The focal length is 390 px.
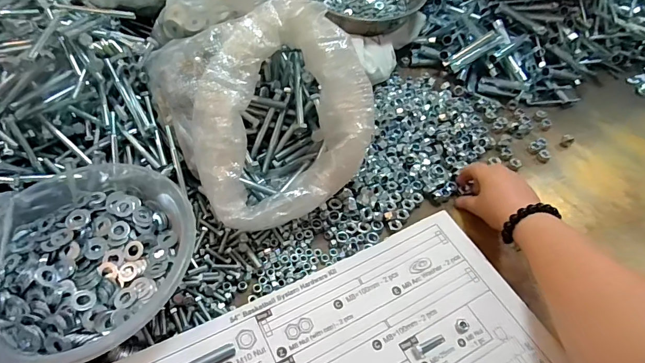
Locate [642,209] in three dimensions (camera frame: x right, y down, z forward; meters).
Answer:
(0.425, 0.037, 0.545)

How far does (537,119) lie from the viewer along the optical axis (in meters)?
0.636

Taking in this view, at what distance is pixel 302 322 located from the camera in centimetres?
36.1

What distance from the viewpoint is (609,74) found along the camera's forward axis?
750 millimetres

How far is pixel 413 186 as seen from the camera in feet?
1.666

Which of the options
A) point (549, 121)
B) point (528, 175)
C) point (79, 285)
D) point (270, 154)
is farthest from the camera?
point (549, 121)

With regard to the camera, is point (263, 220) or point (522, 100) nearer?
point (263, 220)

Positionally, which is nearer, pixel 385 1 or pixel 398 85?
pixel 398 85

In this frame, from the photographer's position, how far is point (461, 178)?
0.515 meters

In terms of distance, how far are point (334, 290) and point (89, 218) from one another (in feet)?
0.830

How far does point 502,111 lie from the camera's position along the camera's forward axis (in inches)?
25.04

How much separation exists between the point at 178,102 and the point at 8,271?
0.722 feet

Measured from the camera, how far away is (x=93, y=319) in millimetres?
316

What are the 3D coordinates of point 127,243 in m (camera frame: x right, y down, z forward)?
(-0.190, 0.061, 0.370)

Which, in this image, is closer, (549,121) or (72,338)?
(72,338)

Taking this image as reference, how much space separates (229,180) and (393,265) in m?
0.186

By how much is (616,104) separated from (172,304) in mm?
763

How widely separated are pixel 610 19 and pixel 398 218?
605 millimetres

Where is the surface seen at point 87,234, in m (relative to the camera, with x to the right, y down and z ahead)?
(-0.230, 0.052, 0.371)

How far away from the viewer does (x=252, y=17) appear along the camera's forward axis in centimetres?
40.5

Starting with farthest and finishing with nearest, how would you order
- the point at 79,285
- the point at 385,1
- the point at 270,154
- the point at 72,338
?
the point at 385,1 > the point at 270,154 > the point at 79,285 > the point at 72,338

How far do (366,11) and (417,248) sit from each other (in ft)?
1.454

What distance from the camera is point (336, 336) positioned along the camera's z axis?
35.7 cm
